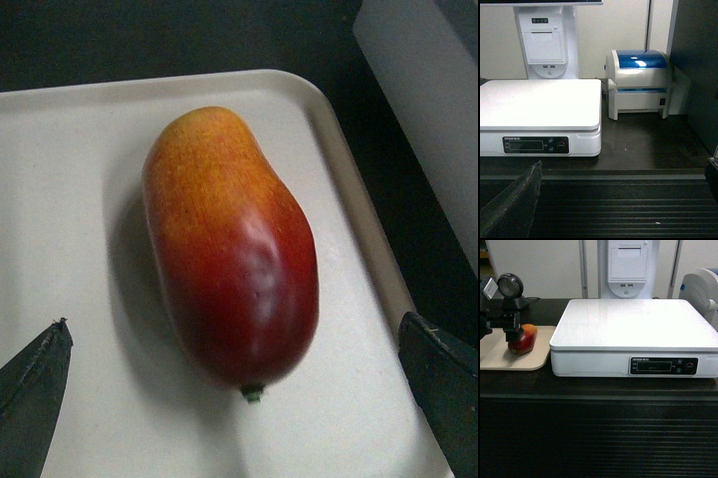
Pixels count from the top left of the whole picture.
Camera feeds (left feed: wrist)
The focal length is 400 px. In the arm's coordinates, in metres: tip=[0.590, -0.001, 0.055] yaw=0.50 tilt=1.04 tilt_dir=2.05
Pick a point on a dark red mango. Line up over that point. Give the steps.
Dark red mango: at (229, 247)
Spot straight below the gripper: (223, 360)
Gap right in the image ≈ 0.002 m
Gap up in the image ≈ 0.032 m
Image right, in the arm's axes = (cos(yaw), sin(yaw)) = (cos(0.50), sin(0.50)) = (0.878, 0.479)
Image up, in the arm's axes = (-sin(yaw), cos(yaw)) = (-0.479, 0.878)
Move = gap right × image right + gap up × image up = 0.002 × (0.878, 0.479) + 0.032 × (-0.479, 0.878) = (-0.014, 0.029) m
Goal = tip + move = (0.590, -0.001) + (-0.014, 0.029) = (0.576, 0.028) m
Length of the move = √((-0.014)² + 0.029²) = 0.032 m
Lined up before moving (within 0.02 m)? 0.032 ≥ 0.02, so no
